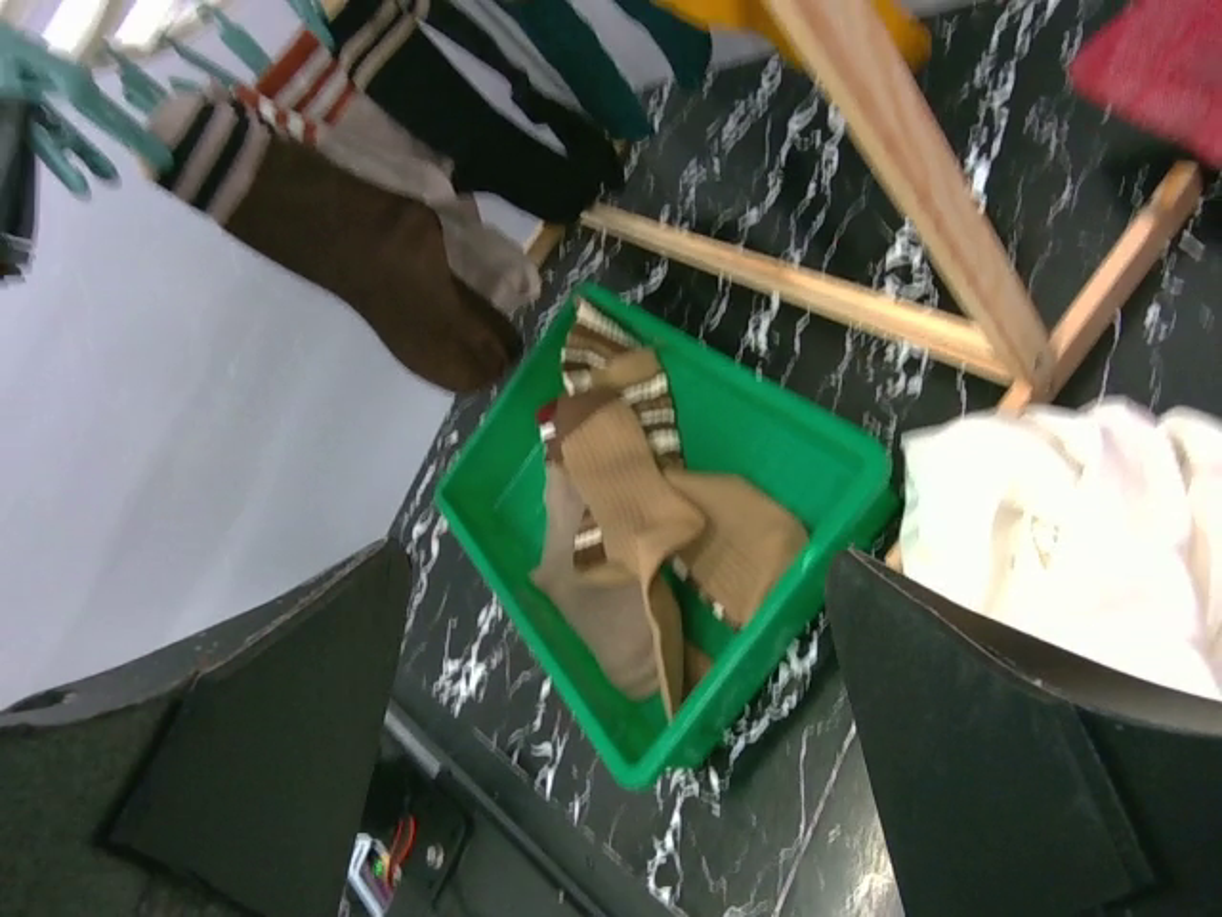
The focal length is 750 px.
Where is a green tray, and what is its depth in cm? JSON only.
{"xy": [745, 425], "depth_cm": 56.1}
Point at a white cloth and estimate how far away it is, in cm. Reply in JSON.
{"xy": [1066, 524], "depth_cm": 31.2}
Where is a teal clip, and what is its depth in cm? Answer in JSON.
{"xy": [35, 75], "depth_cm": 38.5}
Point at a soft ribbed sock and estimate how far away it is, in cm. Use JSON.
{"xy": [358, 239], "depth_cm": 50.8}
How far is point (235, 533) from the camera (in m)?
0.81
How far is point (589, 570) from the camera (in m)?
0.57
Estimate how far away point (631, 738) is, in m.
0.47
